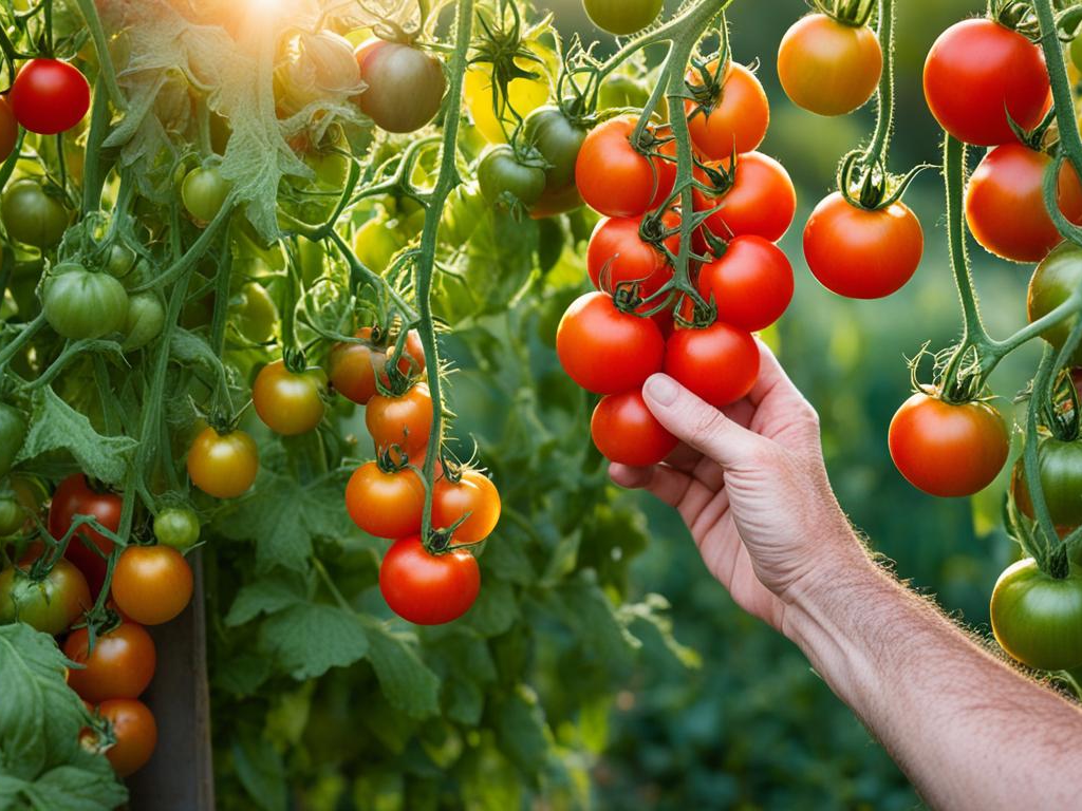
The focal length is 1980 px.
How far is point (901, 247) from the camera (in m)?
0.894
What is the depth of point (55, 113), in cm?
87.6
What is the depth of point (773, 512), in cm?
98.3
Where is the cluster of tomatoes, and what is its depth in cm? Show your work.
Pixel: (650, 251)
Endpoints: (628, 461), (727, 64)
Span in the image = √((727 - 628)² + (461 - 64)²) = 409 px
Physical span ≈ 18.7 cm
Distance from the camera = focal length · physical span / span in the image = 1980 · 18.7 / 409 = 90.5 cm
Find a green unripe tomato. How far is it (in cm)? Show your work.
Pixel: (84, 301)
Endpoints: (41, 288), (126, 314)
Span in the image = √((126 - 41)² + (314 - 288)²) = 89 px
Physical span ≈ 3.7 cm
Distance from the camera = focal length · physical span / span in the image = 1980 · 3.7 / 89 = 82.3 cm
